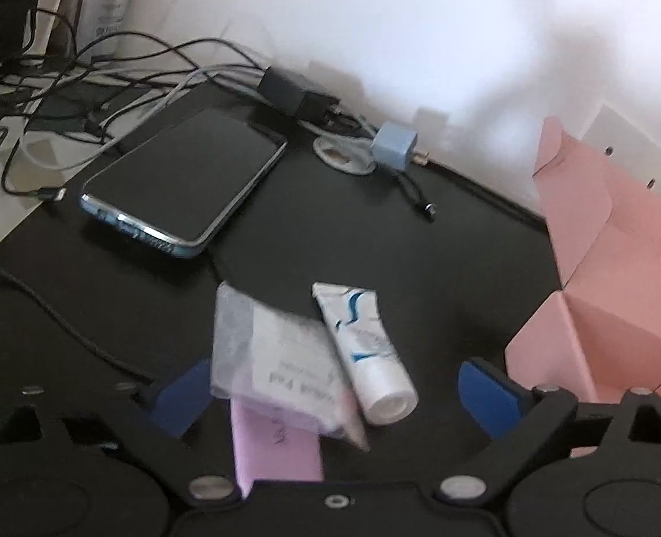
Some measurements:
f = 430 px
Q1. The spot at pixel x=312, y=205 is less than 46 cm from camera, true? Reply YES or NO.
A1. YES

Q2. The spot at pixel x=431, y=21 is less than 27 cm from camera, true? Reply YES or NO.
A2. NO

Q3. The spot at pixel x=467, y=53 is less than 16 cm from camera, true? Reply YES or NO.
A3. NO

